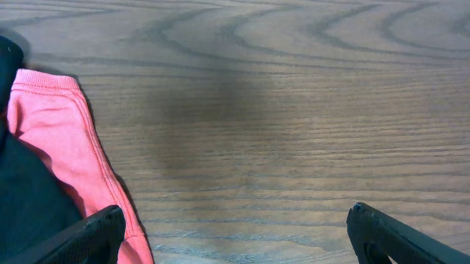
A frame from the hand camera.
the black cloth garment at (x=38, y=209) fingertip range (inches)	7.9
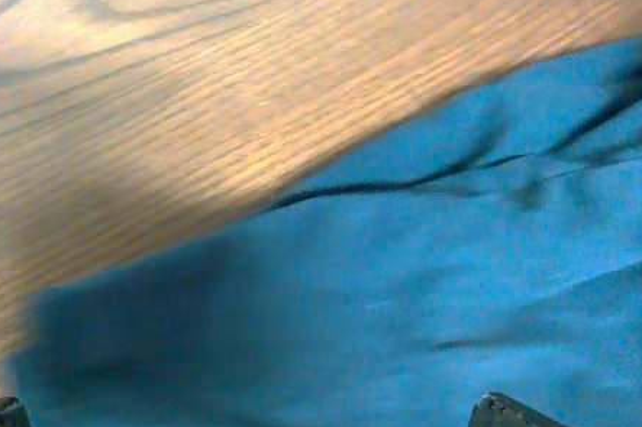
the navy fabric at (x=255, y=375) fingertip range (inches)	4.8
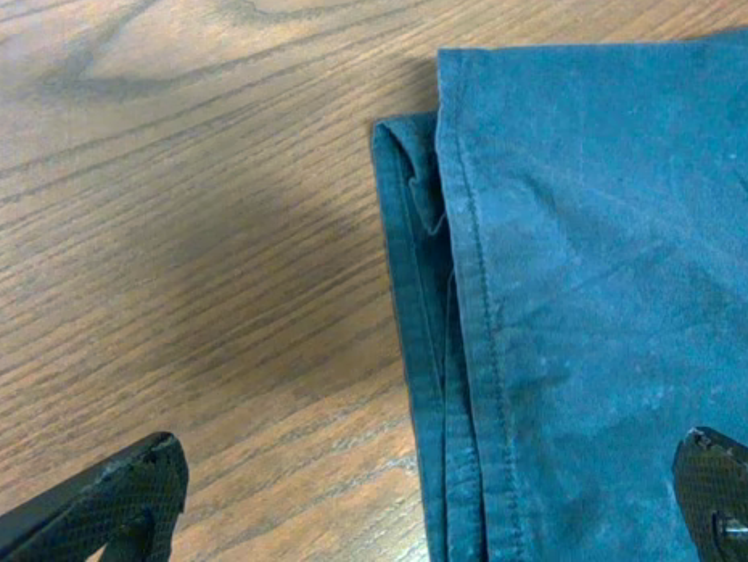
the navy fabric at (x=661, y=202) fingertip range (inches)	8.0
